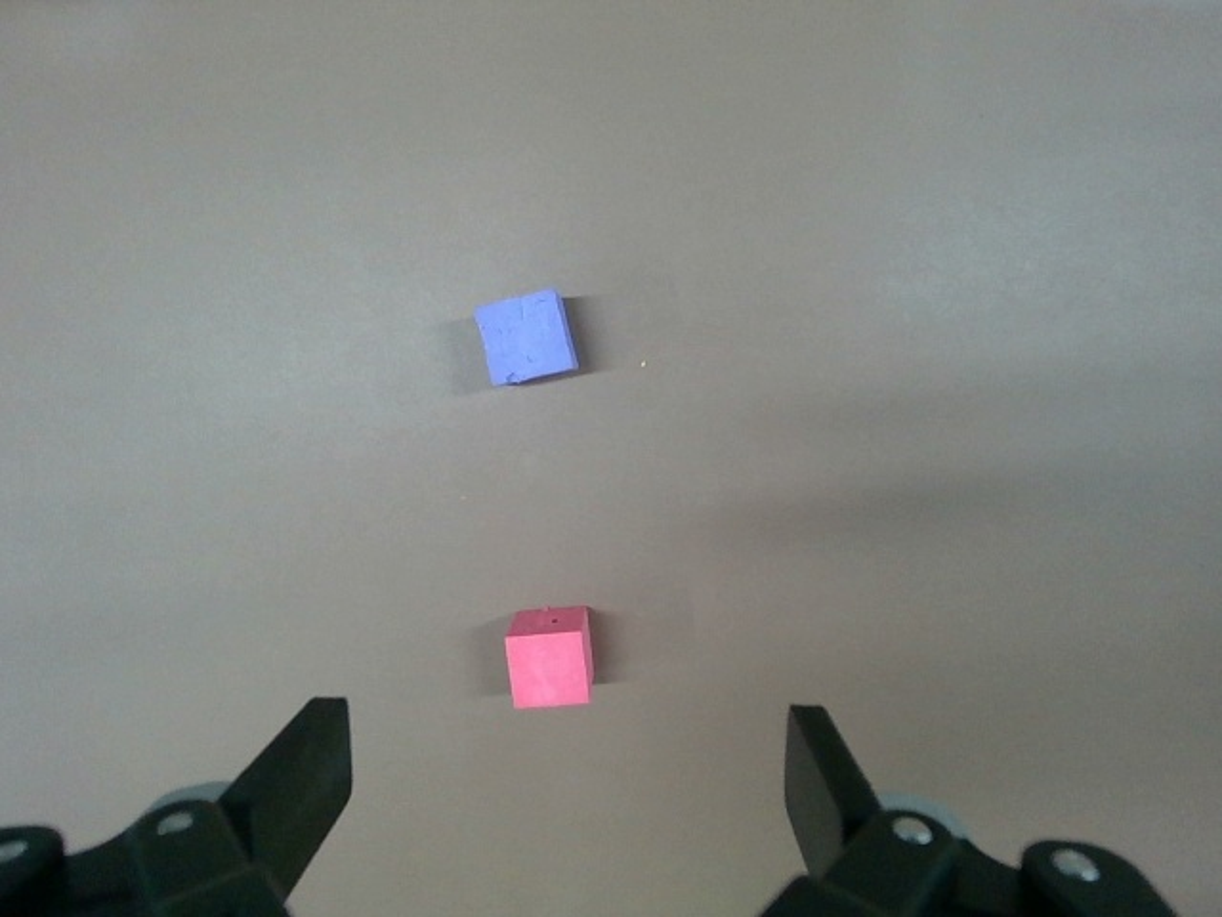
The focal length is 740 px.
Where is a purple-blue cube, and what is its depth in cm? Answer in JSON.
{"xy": [524, 329], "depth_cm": 54.3}
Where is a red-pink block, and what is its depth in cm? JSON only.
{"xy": [548, 654], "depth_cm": 57.4}
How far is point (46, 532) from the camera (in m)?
0.63
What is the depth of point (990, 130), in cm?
56.8
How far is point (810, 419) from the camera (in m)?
0.60
